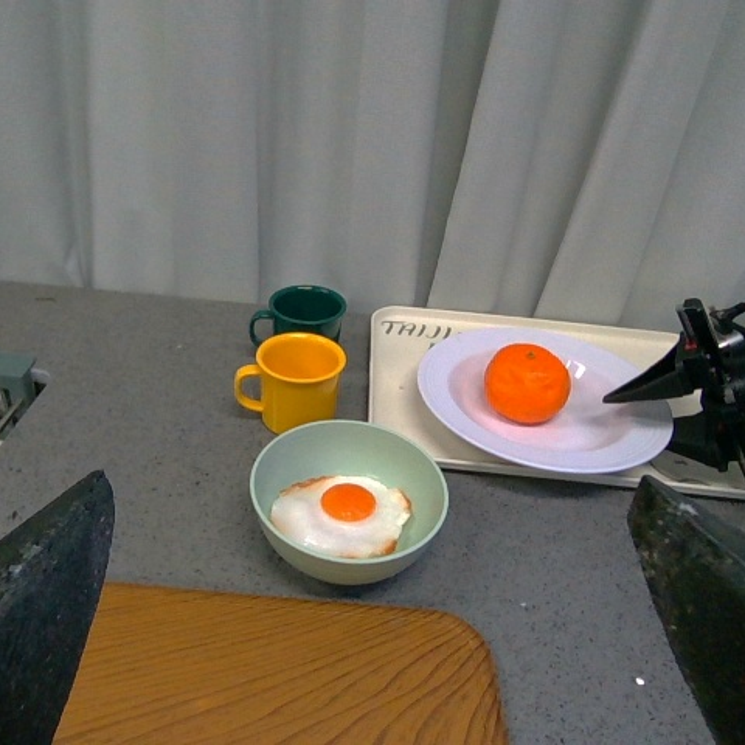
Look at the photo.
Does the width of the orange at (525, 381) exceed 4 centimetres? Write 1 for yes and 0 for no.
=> 1
